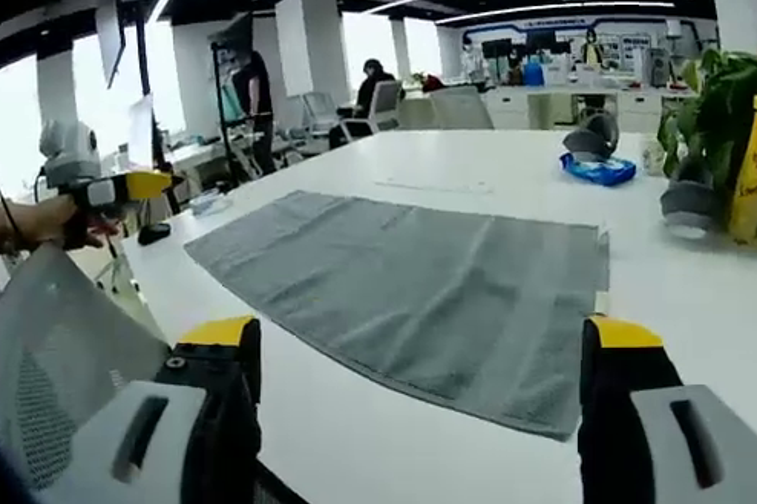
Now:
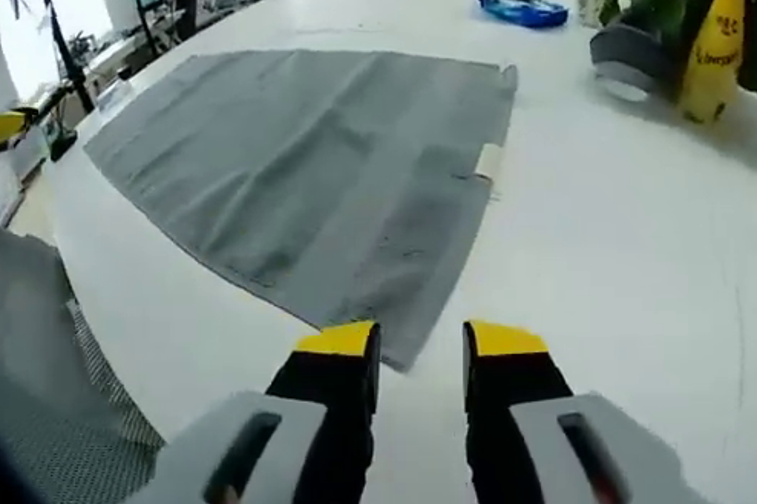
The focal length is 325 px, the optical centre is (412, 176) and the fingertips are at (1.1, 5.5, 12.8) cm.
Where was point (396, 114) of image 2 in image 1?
[526, 270]
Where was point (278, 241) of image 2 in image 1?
[452, 366]
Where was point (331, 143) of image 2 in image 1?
[477, 292]
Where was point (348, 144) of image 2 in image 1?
[493, 294]
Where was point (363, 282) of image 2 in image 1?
[528, 390]
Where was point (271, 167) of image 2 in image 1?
[432, 311]
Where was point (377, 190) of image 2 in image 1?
[526, 328]
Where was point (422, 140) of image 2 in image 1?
[551, 290]
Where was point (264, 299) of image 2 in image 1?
[452, 409]
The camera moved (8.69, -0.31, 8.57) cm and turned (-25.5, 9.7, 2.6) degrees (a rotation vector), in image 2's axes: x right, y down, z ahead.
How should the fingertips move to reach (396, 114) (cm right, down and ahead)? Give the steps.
Match in image 1: (526, 270)
Lens distortion: too large to triangulate
Depth: about 30.6 cm
Right of the camera: about -1.5 cm
Down from the camera: about -6.0 cm
From the fingertips = (right, down, depth) - fingertips = (-1.5, -6.0, 30.6) - (1.1, 5.5, 12.8) = (-2.6, -11.5, 17.8) cm
Between the fingers? no
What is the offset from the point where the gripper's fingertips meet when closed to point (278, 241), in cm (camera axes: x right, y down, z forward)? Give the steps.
Match in image 1: (452, 366)
Lens distortion: too large to triangulate
Depth: about 20.7 cm
Right of the camera: about -9.3 cm
Down from the camera: about 4.5 cm
From the fingertips = (right, down, depth) - fingertips = (-9.3, 4.5, 20.7) - (1.1, 5.5, 12.8) = (-10.4, -1.0, 7.9) cm
Between the fingers? no
